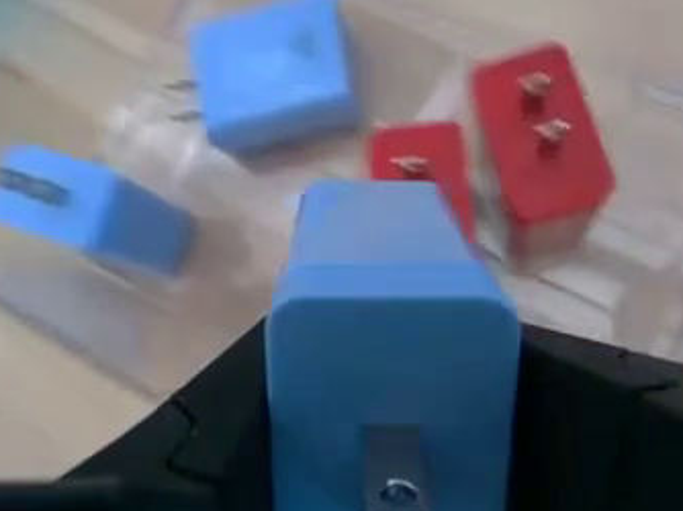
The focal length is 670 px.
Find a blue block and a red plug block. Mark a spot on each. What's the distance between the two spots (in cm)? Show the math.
Blue block: pixel (272, 74), depth ≈ 23.4 cm
Red plug block: pixel (540, 135), depth ≈ 17.4 cm
Gap across the image ≈ 8.0 cm
Depth gap = 23.4 − 17.4 = 6.0 cm
Straight-line distance = √(gap across the image² + depth gap²) = √(8.0² + 6.0²) = 10.0 cm
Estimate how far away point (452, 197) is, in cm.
18.0
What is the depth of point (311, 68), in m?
0.231
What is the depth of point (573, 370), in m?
0.070
